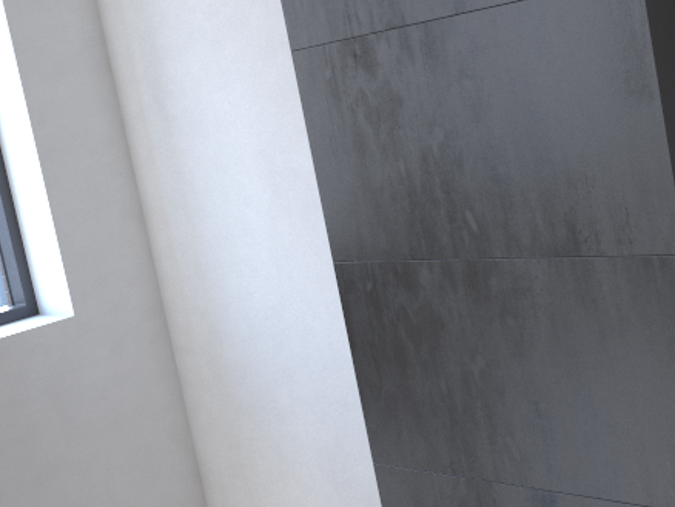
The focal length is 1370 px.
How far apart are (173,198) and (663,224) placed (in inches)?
115

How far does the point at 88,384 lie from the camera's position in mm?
6096

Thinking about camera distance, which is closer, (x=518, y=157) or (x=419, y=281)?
(x=518, y=157)

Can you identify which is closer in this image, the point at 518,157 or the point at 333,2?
the point at 518,157

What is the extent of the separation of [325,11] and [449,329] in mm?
1105

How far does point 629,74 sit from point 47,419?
11.0 ft

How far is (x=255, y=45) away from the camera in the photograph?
533 centimetres

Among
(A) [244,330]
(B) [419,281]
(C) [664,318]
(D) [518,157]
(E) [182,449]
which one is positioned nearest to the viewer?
(C) [664,318]

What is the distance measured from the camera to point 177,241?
6.11 meters

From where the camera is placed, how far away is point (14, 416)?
5.88 metres

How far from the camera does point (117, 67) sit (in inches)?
242

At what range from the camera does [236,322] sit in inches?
232

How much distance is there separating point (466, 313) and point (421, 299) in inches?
8.0

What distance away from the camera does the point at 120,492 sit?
619 cm

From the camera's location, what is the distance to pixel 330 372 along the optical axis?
5452mm

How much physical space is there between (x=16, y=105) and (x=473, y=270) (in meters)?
2.66

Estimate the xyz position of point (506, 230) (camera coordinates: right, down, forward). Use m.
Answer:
(0.50, -0.07, 4.05)

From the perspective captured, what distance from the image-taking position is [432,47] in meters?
4.11

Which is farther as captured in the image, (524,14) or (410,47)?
(410,47)

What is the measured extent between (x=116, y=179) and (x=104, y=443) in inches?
46.7

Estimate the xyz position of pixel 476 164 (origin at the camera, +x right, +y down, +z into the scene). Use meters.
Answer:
(0.42, -0.27, 4.08)

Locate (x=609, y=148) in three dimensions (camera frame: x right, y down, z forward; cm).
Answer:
(73, -28, 368)

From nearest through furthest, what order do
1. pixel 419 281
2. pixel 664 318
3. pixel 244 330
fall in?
1. pixel 664 318
2. pixel 419 281
3. pixel 244 330
